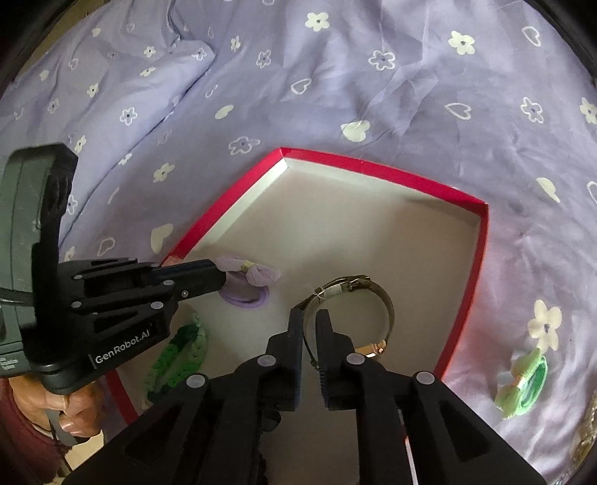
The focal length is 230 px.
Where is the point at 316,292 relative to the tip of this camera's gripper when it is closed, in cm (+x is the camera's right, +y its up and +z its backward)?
(0.7, 1.3, -1.7)

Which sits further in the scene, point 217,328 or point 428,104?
point 428,104

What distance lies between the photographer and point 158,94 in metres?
0.366

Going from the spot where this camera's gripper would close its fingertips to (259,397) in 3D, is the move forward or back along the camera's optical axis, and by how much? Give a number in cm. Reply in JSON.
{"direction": "back", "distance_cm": 6.6}

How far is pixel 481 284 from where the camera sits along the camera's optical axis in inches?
4.95

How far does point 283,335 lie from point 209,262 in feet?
0.304

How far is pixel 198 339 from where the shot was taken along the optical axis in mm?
146

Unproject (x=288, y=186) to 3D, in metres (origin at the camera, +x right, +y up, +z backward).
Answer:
(-0.015, 0.069, -0.222)

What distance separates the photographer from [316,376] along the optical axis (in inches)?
4.91

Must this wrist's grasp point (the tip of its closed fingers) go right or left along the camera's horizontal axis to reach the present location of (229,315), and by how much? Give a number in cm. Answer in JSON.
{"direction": "left", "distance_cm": 5.7}

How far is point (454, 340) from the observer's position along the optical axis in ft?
0.311

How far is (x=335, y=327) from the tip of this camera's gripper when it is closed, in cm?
2.4

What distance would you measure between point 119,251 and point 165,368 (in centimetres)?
18.9

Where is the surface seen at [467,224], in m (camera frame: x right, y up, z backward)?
(0.129, 0.025, -0.145)

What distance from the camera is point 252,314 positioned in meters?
0.159

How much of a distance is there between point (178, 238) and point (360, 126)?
0.805 ft

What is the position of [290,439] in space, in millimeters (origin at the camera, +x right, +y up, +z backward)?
(-8, -109, -104)

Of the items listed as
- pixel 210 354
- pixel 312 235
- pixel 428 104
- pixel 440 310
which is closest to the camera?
pixel 440 310

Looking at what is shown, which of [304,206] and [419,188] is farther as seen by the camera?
[304,206]

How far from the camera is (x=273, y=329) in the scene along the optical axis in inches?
5.85

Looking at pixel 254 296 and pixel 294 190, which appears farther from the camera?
pixel 294 190

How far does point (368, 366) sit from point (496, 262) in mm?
140

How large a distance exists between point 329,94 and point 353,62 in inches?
3.09

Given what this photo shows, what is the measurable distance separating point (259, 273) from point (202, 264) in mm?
43

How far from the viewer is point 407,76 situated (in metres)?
0.230

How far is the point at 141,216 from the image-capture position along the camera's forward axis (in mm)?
252

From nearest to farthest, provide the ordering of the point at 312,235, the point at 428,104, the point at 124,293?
the point at 124,293 < the point at 312,235 < the point at 428,104
